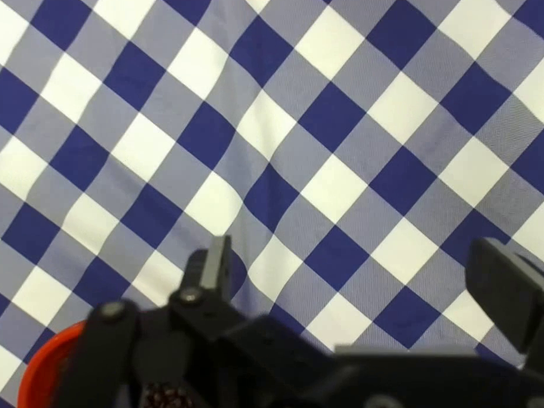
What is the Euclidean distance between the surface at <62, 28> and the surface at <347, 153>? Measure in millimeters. 270
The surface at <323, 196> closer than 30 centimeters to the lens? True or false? False.
